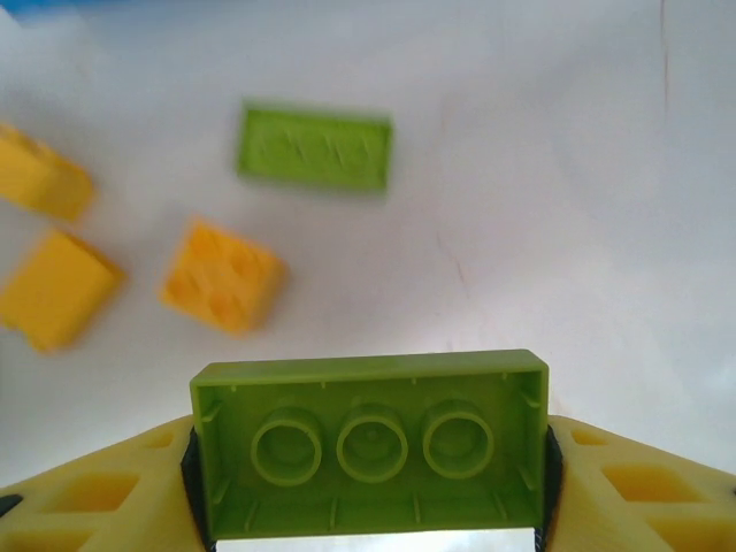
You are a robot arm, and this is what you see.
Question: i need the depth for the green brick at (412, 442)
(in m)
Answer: 0.085

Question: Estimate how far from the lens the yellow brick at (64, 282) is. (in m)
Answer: 0.177

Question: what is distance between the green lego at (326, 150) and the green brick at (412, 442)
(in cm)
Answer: 14.0

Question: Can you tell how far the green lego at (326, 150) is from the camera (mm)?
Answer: 193

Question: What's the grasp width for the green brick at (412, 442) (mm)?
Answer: 32

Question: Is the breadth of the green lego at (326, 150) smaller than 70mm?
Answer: yes

